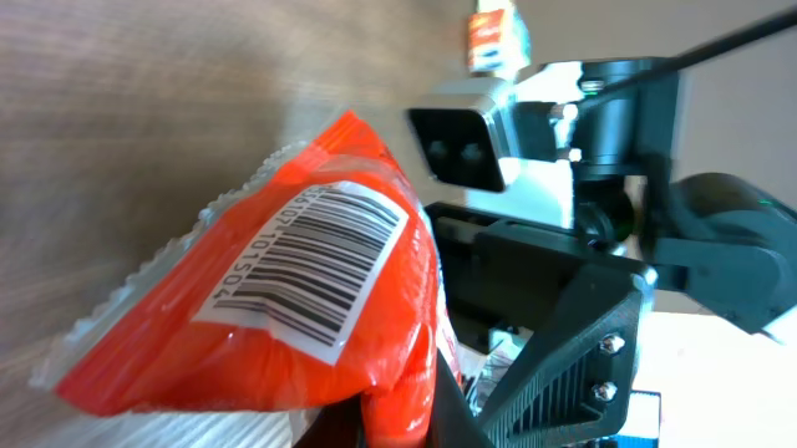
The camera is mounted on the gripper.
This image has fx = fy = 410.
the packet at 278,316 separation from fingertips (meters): 0.037
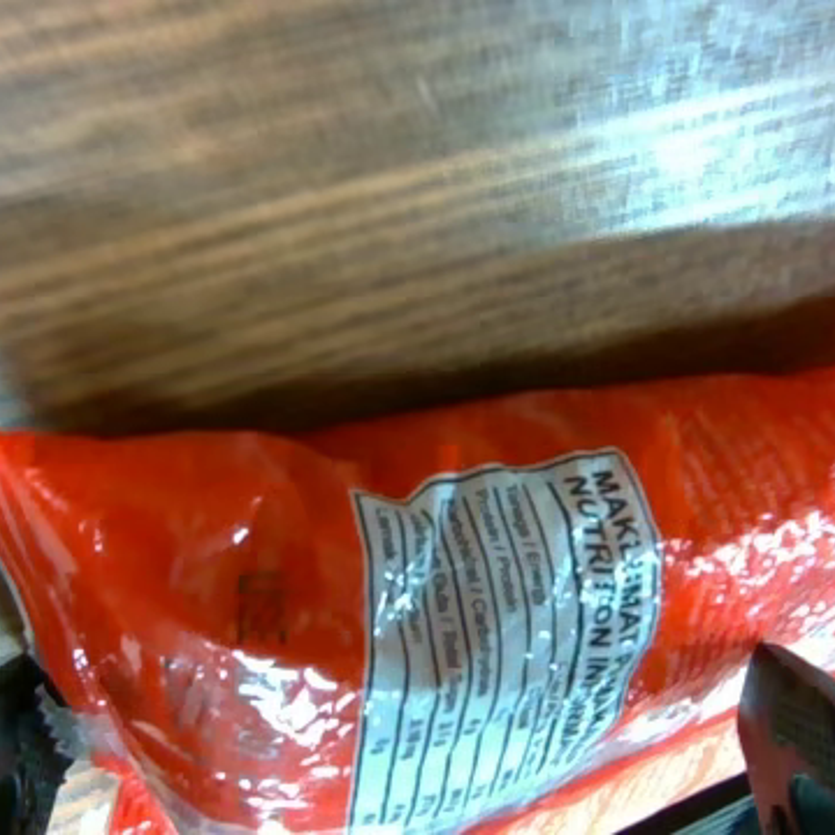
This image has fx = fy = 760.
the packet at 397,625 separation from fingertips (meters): 0.031
